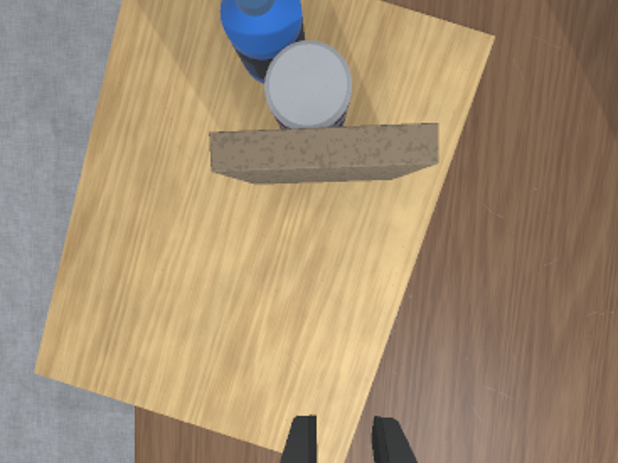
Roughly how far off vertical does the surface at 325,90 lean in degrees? 90 deg
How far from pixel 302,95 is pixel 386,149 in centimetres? 9.6 centimeters
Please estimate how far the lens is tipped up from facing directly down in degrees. 4 deg
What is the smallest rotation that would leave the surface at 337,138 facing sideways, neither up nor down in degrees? 90 deg
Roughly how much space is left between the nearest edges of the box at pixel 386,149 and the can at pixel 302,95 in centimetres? 0.8 centimeters
